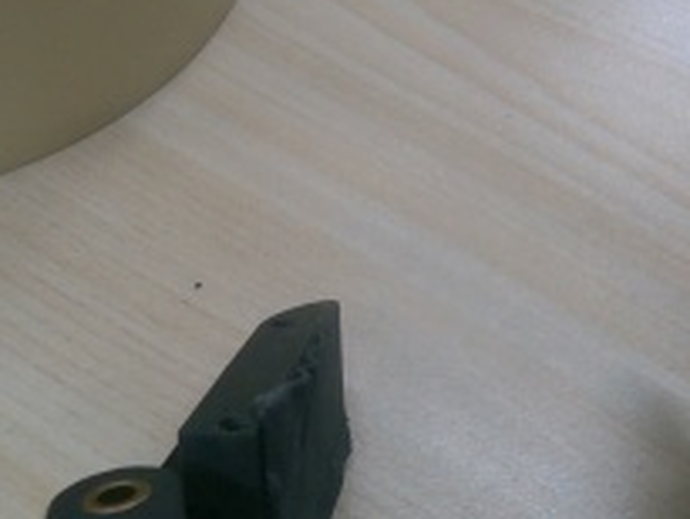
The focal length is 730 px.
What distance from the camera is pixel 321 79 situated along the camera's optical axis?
0.472 feet

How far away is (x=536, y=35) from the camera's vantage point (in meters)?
0.147

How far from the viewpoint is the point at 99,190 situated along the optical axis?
0.440 ft

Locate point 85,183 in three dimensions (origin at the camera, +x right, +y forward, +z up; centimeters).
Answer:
(-4.3, 13.5, 1.3)

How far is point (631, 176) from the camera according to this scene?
0.128 m

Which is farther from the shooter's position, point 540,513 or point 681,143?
point 681,143

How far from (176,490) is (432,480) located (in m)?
0.049

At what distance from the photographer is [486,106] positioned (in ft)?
0.454

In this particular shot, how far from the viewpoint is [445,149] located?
0.134 metres

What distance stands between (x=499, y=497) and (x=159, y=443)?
0.050 meters

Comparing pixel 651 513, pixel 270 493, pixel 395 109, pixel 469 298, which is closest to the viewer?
pixel 270 493

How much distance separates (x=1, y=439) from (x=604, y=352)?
9.1cm

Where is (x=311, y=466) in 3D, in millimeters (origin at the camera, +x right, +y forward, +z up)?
(-3, 77, -22)

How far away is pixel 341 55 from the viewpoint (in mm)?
147

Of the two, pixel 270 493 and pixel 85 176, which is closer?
pixel 270 493

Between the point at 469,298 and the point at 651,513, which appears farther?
the point at 469,298

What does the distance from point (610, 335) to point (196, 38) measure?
0.306 feet

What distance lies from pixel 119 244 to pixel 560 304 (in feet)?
0.241

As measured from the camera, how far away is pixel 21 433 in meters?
0.113

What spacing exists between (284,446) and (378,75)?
0.091m

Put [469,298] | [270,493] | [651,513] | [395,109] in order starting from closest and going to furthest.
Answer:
[270,493] → [651,513] → [469,298] → [395,109]

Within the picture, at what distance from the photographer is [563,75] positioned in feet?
0.463

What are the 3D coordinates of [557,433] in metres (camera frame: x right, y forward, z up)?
(0.032, 0.106, -0.026)
